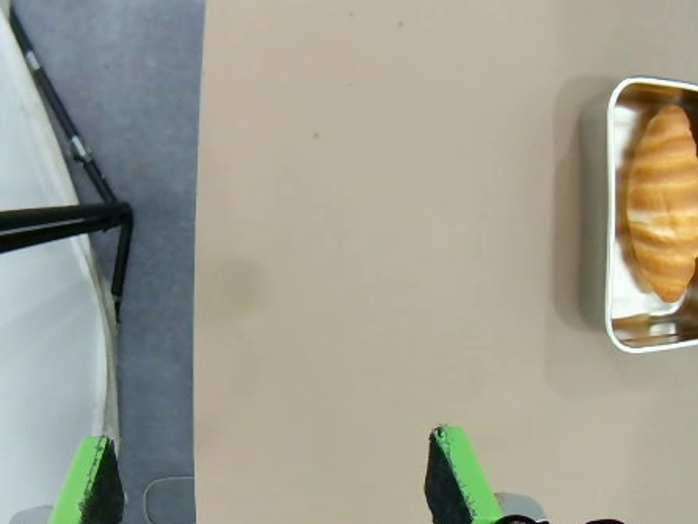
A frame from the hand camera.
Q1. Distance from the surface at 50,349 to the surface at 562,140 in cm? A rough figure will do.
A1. 93cm

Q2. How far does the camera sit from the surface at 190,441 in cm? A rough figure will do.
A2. 128cm

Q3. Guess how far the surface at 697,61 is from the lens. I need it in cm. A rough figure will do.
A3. 39cm

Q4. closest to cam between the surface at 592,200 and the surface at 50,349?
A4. the surface at 592,200

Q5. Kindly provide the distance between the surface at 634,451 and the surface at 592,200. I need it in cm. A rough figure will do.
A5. 22cm

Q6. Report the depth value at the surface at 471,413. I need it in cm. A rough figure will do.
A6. 41cm

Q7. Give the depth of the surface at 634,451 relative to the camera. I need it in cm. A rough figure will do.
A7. 44cm

